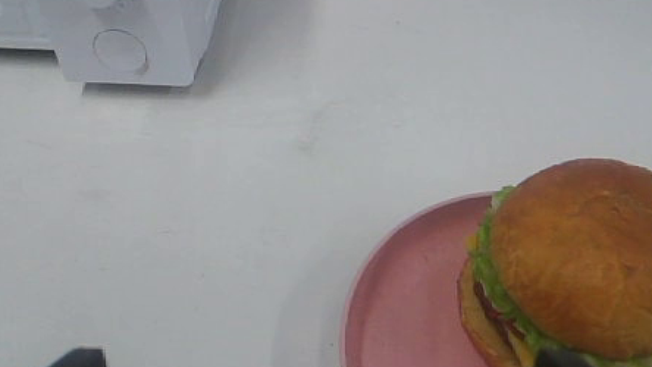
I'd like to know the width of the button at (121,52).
Approximately 3.6 cm.

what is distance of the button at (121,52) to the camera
Approximately 49.9 cm.

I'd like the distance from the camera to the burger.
Approximately 30.8 cm.

